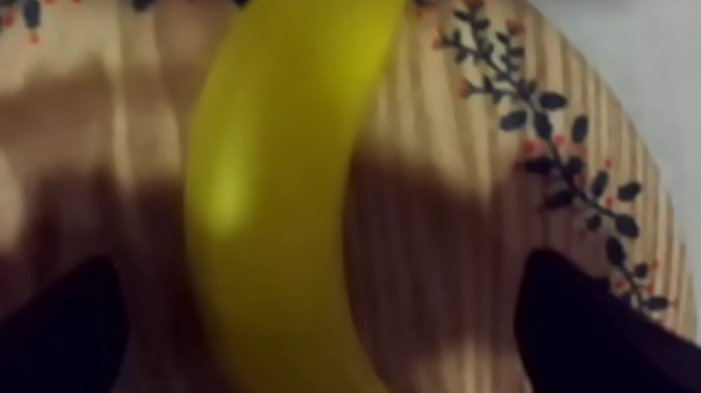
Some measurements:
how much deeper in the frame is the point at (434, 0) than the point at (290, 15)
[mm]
29
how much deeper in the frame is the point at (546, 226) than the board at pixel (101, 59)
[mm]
22
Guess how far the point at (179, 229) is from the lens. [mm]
150
